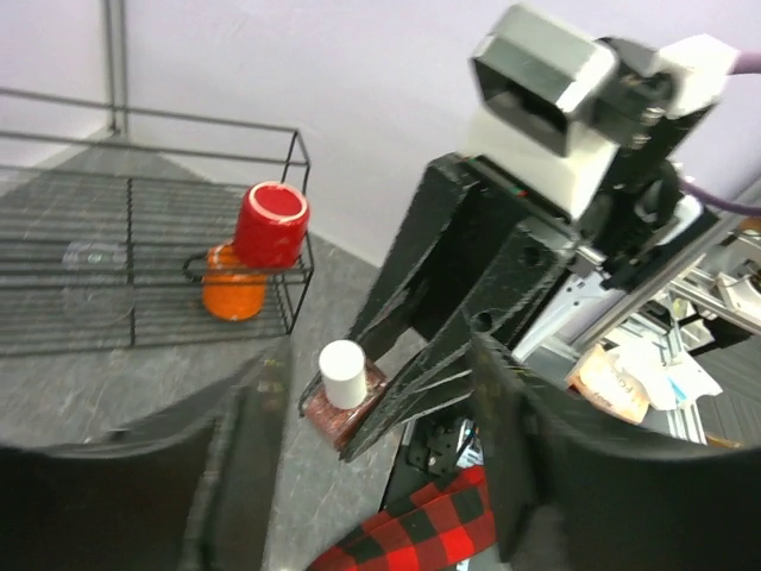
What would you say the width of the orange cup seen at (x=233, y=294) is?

It measures about 3.4 in.

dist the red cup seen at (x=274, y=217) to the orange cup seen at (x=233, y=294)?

approx 6.3 in

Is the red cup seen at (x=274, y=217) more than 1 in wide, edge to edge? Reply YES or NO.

YES

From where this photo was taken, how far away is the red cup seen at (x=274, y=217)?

21.8 in from the camera.

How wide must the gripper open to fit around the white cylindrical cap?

roughly 0.6 in

